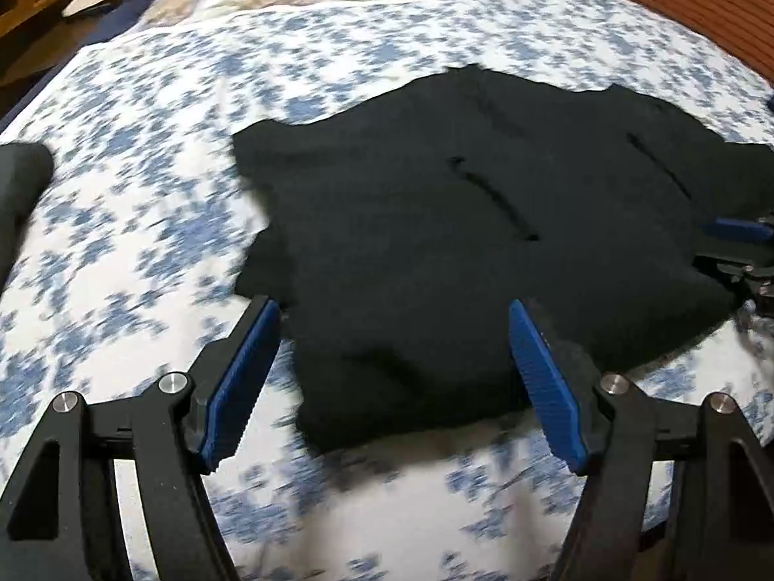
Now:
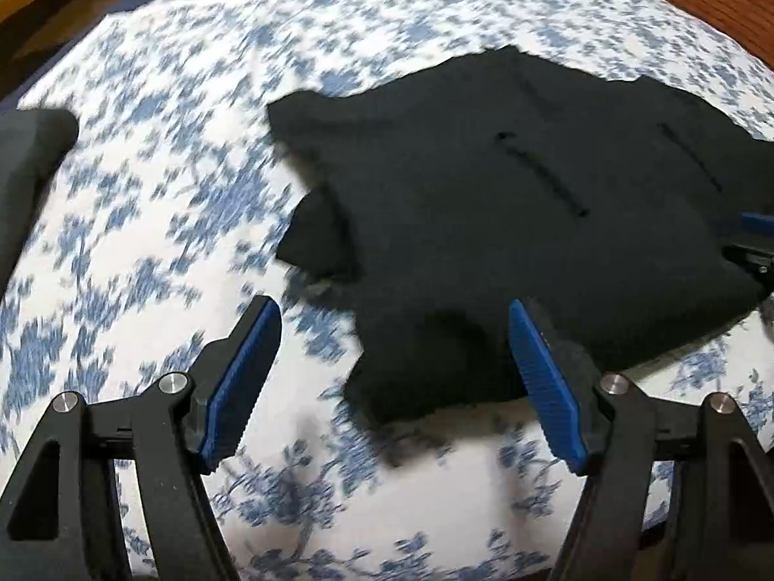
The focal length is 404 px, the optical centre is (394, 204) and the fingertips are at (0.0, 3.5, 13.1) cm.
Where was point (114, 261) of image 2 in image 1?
[89, 295]
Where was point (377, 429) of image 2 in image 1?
[324, 456]
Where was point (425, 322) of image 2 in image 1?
[367, 355]
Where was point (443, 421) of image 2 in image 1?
[389, 448]
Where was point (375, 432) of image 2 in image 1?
[324, 459]
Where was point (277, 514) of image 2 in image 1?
[239, 533]
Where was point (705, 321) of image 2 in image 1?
[671, 336]
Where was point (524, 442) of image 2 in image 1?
[474, 466]
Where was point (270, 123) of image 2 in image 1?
[236, 155]
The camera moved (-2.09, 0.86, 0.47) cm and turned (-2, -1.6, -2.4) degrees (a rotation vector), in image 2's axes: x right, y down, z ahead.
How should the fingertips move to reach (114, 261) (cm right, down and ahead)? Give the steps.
Same point in image 1: (89, 295)
Lens distortion: too large to triangulate
Depth by eye ≈ 20.5 cm
Right of the camera ≈ -17.4 cm
Down from the camera ≈ 3.5 cm
Offset = (right, down, depth) - fingertips = (-17.4, 3.5, 20.5) - (0.0, 3.5, 13.1) = (-17.4, 0.0, 7.4) cm
Is that point where the fingertips would close? no
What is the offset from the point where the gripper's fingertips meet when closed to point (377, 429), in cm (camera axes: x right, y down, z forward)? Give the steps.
Same point in image 1: (324, 456)
Lens distortion: too large to triangulate
Depth by eye ≈ 14.6 cm
Right of the camera ≈ -0.7 cm
Down from the camera ≈ 9.1 cm
Offset = (right, down, depth) - fingertips = (-0.7, 9.1, 14.6) - (0.0, 3.5, 13.1) = (-0.7, 5.6, 1.5) cm
Is that point where the fingertips would close? no
